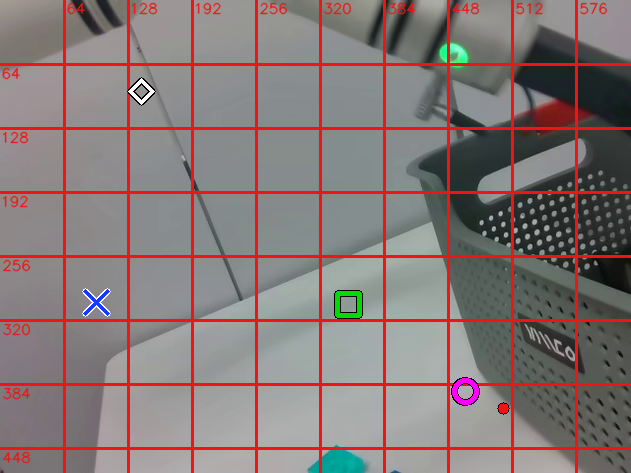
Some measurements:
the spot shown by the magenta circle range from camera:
501 millimetres
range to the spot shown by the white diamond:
788 millimetres
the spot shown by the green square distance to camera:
724 millimetres
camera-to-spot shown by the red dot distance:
467 millimetres
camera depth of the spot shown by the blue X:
855 millimetres
